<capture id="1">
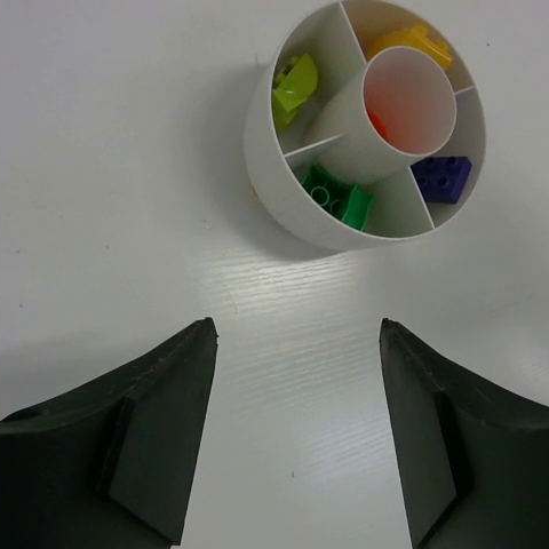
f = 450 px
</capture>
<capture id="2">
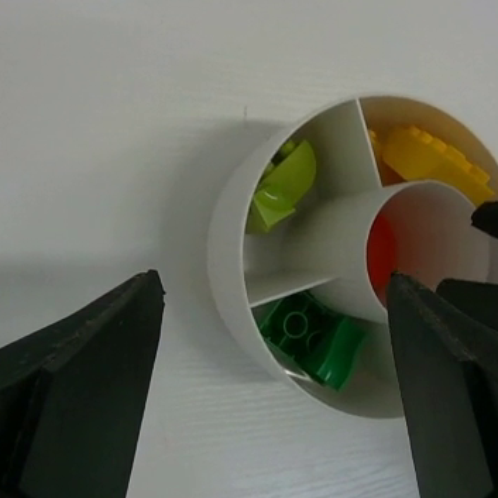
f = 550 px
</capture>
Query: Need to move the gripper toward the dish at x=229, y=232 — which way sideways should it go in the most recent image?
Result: Left
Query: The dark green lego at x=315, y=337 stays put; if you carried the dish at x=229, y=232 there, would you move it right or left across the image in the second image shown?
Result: Right
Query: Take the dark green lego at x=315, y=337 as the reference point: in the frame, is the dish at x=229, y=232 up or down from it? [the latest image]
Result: Up
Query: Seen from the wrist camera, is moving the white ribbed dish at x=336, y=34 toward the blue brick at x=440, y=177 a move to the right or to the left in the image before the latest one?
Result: Right
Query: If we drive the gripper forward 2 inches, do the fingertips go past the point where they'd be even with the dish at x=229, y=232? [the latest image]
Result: Nope
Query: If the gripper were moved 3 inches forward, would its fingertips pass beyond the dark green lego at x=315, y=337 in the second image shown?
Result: Yep
